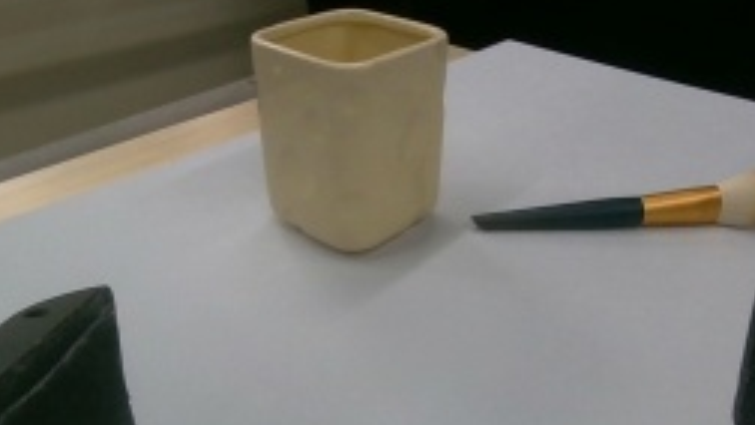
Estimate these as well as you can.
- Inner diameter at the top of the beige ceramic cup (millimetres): 81
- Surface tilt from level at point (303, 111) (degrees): 88
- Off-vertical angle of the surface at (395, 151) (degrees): 1
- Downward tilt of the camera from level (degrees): 31
